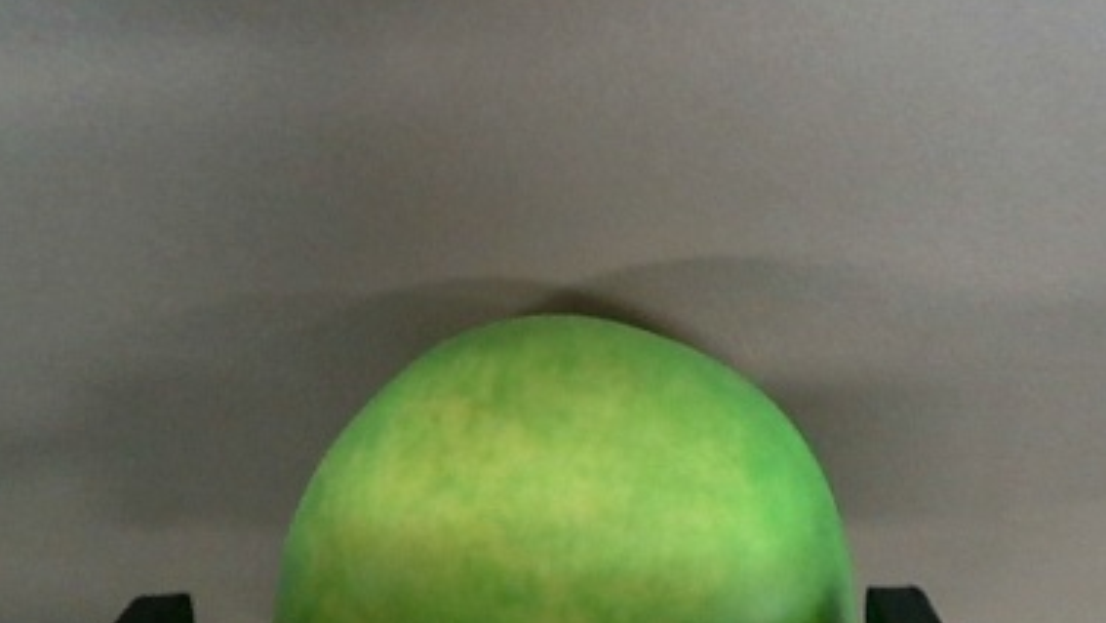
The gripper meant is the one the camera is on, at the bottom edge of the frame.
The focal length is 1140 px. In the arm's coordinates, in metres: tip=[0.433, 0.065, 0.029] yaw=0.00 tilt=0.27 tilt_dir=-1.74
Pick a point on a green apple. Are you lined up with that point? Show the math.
Green apple: at (572, 621)
Going straight down, the gripper lands at: (531, 612)
Gap right in the picture ≈ 0.008 m
Gap up in the picture ≈ 0.026 m
Picture right, in the arm's axes = (cos(yaw), sin(yaw)) = (cos(0.00), sin(0.00)) = (1.000, 0.000)
Picture up, in the arm's axes = (-sin(yaw), cos(yaw)) = (0.000, 1.000)
Move = gap right × picture right + gap up × picture up = 0.008 × (1.000, 0.000) + 0.026 × (0.000, 1.000) = (0.008, 0.026) m
Target = tip + move = (0.433, 0.065) + (0.008, 0.026) = (0.441, 0.091) m
Distance to move = √(0.008² + 0.026²) = 0.027 m
Lined up (within 0.02 m)? 0.027 ≥ 0.02, so no
